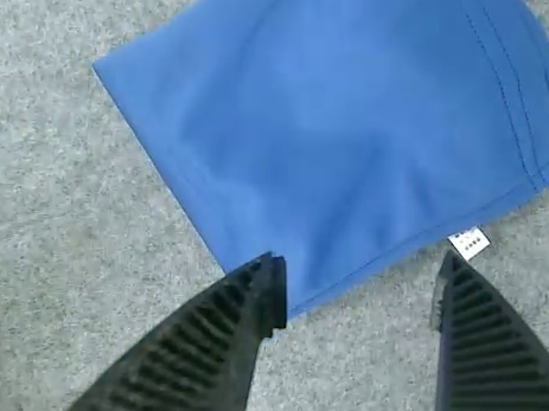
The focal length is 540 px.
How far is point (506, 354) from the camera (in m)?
0.097
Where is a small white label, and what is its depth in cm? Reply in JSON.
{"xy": [470, 243], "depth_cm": 24.4}
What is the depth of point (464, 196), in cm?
23.6
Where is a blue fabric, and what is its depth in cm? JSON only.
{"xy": [353, 104], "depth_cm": 23.1}
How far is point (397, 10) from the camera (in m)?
0.222
